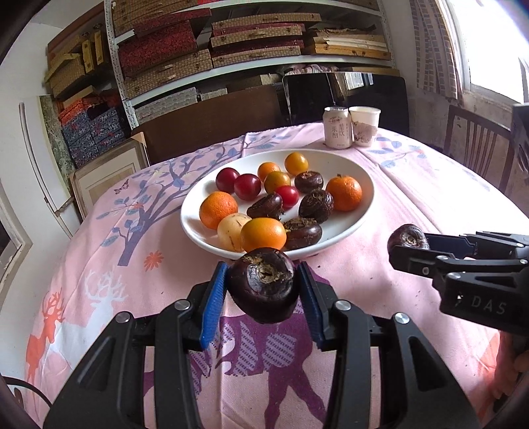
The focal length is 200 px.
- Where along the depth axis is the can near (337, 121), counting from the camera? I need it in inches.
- 14.6 in
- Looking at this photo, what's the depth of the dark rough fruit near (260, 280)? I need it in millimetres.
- 104 mm
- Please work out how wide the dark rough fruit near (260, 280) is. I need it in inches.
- 1.4 in
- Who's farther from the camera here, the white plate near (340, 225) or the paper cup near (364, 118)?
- the paper cup
